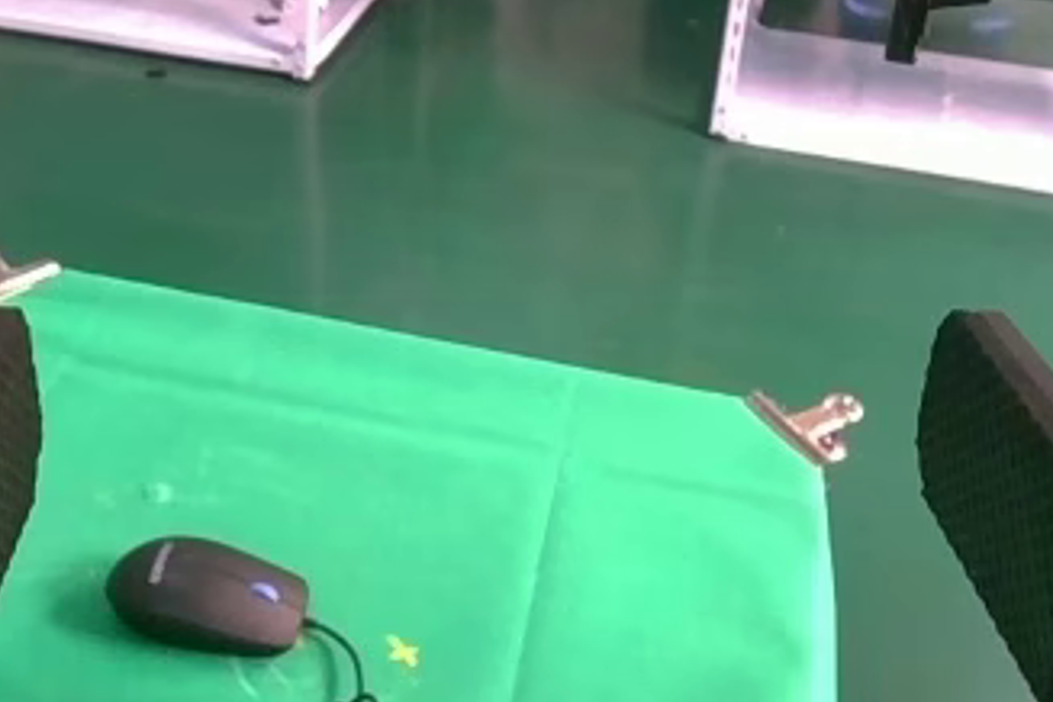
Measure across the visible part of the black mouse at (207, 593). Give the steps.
Physical span ~ 5.1 cm
Edges: (193, 650), (219, 547)
Span in pixels = sqrt((219 - 193)**2 + (650 - 547)**2) = 106 px
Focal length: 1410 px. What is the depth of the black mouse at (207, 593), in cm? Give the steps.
Depth = focal length * physical span / span in pixels = 1410 * 5.1 / 106 = 67.8 cm
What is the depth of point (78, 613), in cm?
70.7
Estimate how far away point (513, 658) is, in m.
0.703
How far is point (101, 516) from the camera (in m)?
0.763
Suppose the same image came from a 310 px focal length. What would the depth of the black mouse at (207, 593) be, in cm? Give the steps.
Depth = focal length * physical span / span in pixels = 310 * 5.1 / 106 = 14.9 cm
